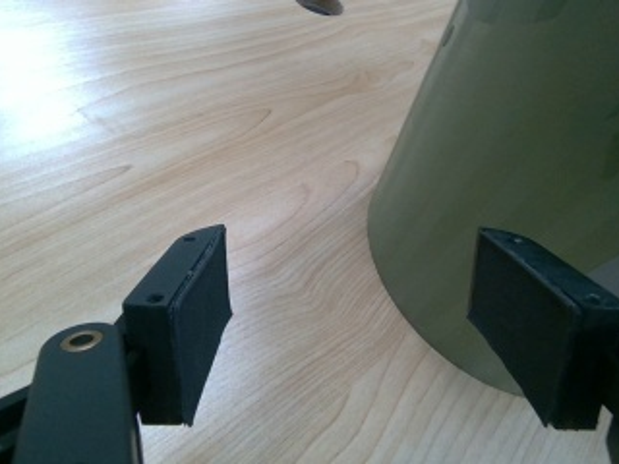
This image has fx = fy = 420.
> Is point 430,173 more remote from the camera than point 608,292?
A: Yes B: No
A
> How far is point 4,252 located from point 608,292?
A: 109.3 cm B: 20.4 cm C: 35.7 cm D: 62.4 cm
B
> Give the 3D distance separating point 76,180 and point 374,219.
A: 4.2 cm B: 9.7 cm C: 14.9 cm D: 6.4 cm
C
> How far is point 76,180 from where the picture was taken?
A: 12.0 cm B: 20.2 cm
B
> Which is the far one, point 374,219 or point 320,128?
A: point 320,128 B: point 374,219
A
> Now find how far point 430,173 is from point 213,113.
A: 25.6 cm B: 44.6 cm C: 14.7 cm
C
> Give me the range from the camera to point 213,113.
A: 51.5 cm B: 25.6 cm C: 12.7 cm D: 6.3 cm
B
